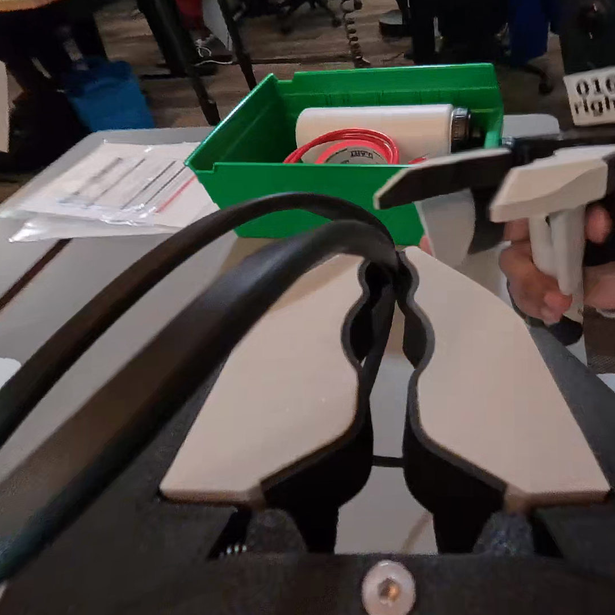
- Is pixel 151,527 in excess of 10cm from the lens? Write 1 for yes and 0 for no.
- 0
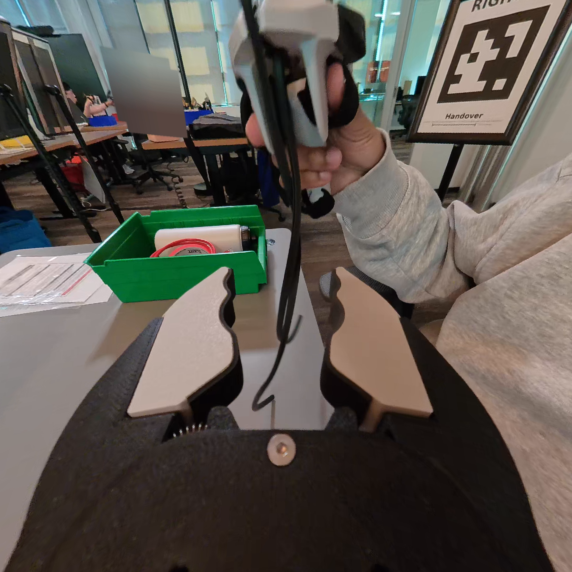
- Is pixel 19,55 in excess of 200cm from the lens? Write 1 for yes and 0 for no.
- 0
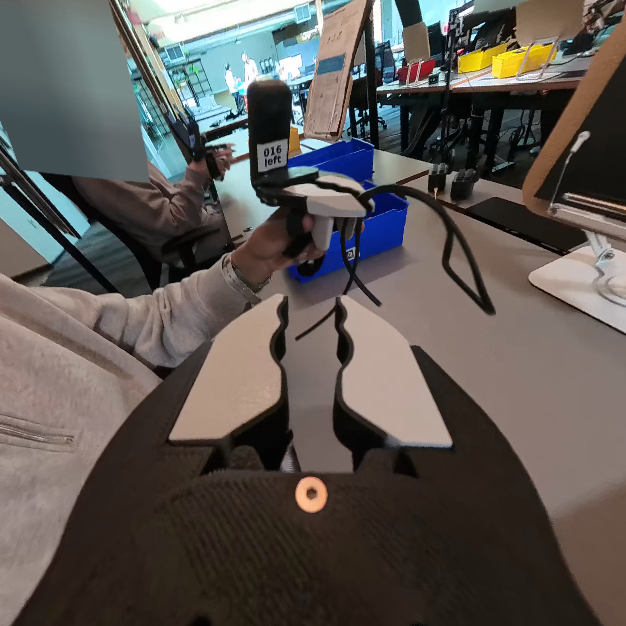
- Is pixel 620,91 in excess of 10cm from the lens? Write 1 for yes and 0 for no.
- 1
